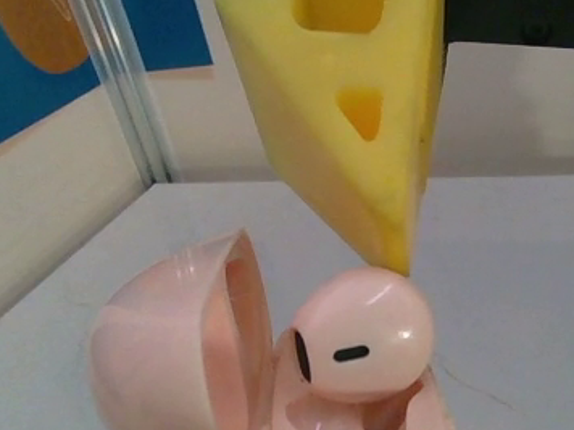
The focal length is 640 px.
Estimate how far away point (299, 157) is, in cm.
7.4
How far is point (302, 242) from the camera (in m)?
0.617
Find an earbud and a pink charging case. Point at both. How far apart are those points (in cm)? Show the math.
Earbud: at (363, 330), depth ≈ 6.6 cm
Pink charging case: at (199, 398), depth ≈ 5.6 cm
Offset across the image ≈ 1.5 cm
Depth offset = 6.6 - 5.6 = 1.0 cm
Total distance = sqrt(offset across the image^2 + depth offset^2) = sqrt(1.5^2 + 1.0^2) = 1.8 cm
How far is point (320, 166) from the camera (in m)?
0.071
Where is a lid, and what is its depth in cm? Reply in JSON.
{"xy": [181, 342], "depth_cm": 5.8}
